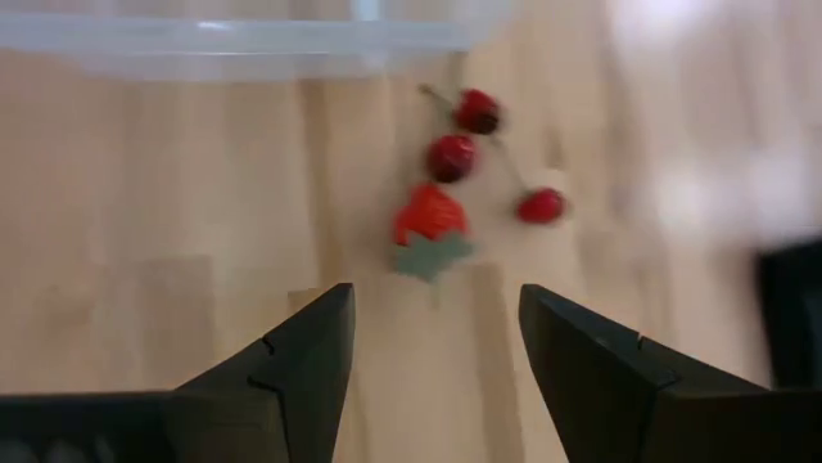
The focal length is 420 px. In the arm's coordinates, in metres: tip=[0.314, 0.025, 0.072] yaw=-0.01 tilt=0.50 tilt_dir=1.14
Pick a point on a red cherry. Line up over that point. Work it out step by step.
Red cherry: at (452, 152)
Spot straight below the gripper: (387, 290)
Gap right in the image ~ 0.026 m
Gap up in the image ~ 0.063 m
Image right, in the arm's axes = (cos(yaw), sin(yaw)) = (cos(-0.01), sin(-0.01)) = (1.000, -0.010)
Image up, in the arm's axes = (-sin(yaw), cos(yaw)) = (0.010, 1.000)
Move = gap right * image right + gap up * image up = 0.026 * (1.000, -0.010) + 0.063 * (0.010, 1.000) = (0.027, 0.063) m
New position = tip + move = (0.314, 0.025) + (0.027, 0.063) = (0.341, 0.088) m
Length of the move = sqrt(0.027**2 + 0.063**2) = 0.069 m
Lined up already (within 0.02 m)? 0.069 >= 0.02, so no
